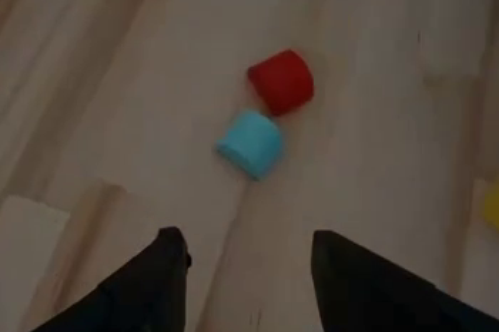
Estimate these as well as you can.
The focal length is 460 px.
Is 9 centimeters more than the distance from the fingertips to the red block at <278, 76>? no
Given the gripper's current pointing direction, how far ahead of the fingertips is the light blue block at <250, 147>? about 0.17 meters
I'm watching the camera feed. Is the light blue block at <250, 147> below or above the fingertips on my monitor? above
